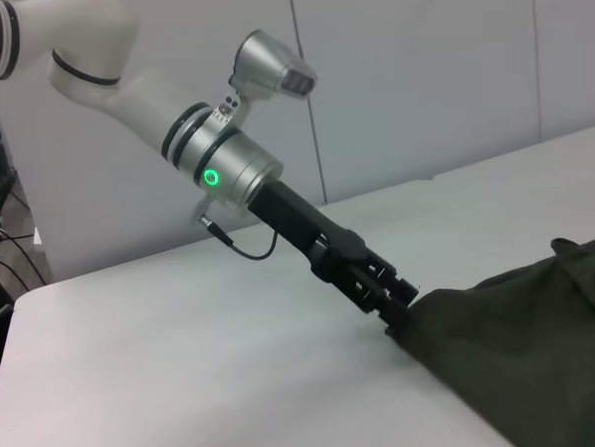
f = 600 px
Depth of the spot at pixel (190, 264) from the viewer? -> The z-distance from the camera to the spot at pixel (190, 264) is 775mm.
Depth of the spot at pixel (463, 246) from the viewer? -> The z-distance from the camera to the spot at pixel (463, 246) is 664mm.
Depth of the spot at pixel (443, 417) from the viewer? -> The z-distance from the camera to the spot at pixel (443, 417) is 413mm.
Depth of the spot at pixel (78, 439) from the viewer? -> The z-distance from the camera to the spot at pixel (78, 439) is 466mm.
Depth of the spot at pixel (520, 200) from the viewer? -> The z-distance from the camera to the spot at pixel (520, 200) is 765mm.
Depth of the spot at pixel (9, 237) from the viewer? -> The z-distance from the camera to the spot at pixel (9, 237) is 1673mm.
